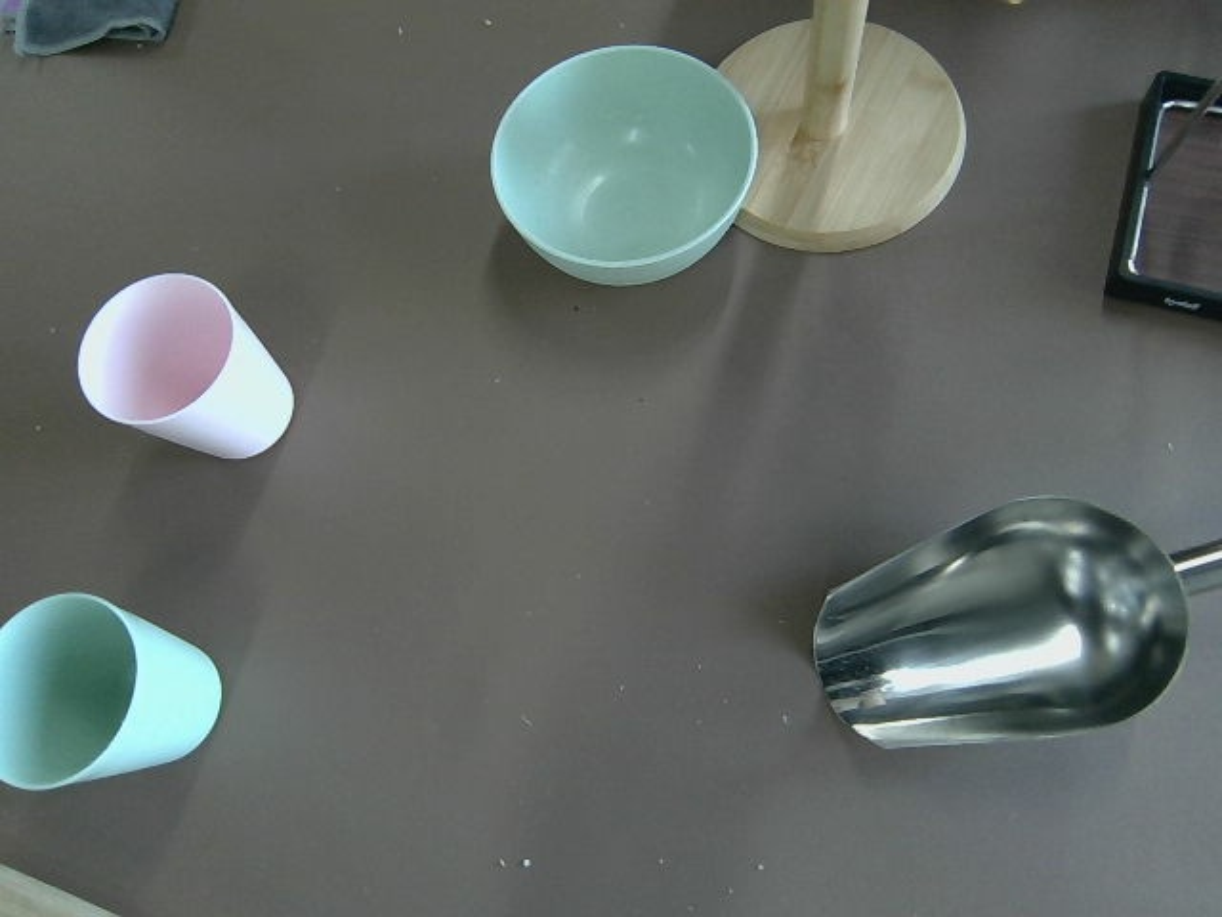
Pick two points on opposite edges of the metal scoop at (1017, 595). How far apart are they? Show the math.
Physical size: about 9.8 cm
Endpoints: (1010, 503), (1028, 737)
Size in the image = sqrt((1028 - 1010)^2 + (737 - 503)^2) = 235 px
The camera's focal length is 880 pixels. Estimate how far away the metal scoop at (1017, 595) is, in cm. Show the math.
Depth = focal length * physical size / size in the image = 880 * 9.8 / 235 = 36.7 cm
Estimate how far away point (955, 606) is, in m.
0.38
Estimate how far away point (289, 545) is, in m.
0.46
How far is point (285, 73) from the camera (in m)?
0.56
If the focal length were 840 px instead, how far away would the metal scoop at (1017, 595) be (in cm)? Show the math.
Depth = focal length * physical size / size in the image = 840 * 9.8 / 235 = 35.0 cm
